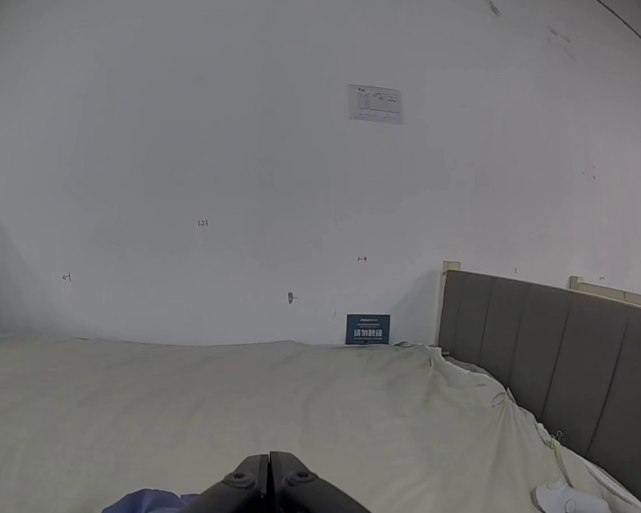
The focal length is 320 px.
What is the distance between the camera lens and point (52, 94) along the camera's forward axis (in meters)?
1.07

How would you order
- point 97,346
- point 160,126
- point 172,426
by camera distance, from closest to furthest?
point 172,426, point 97,346, point 160,126

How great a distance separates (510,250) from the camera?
1316 mm

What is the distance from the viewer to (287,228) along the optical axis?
3.963 ft

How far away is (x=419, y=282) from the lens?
1.27m

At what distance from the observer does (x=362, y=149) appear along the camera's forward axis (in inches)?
48.71

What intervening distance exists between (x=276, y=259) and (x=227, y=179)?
1.180ft

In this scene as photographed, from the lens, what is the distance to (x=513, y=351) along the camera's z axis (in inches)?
27.70

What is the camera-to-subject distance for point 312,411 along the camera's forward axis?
633 millimetres

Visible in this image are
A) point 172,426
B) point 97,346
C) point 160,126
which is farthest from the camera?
point 160,126

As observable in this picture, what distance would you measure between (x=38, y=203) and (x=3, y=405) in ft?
3.35

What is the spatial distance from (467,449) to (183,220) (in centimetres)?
115.7

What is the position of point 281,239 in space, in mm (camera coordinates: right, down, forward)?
(-145, -65, 1206)

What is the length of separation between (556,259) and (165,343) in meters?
1.84

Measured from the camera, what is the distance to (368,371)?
0.89m

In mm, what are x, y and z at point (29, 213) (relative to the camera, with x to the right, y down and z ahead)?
(-1302, -273, 1066)

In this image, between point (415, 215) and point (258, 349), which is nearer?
point (258, 349)

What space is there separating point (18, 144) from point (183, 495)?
1.71 meters

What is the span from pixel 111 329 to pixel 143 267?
30.7 cm

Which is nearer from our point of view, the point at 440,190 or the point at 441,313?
the point at 441,313

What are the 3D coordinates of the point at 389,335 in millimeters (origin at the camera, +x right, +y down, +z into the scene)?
(283, 310, 1256)

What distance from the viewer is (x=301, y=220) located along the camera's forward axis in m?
1.21

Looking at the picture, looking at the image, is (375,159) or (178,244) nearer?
(178,244)
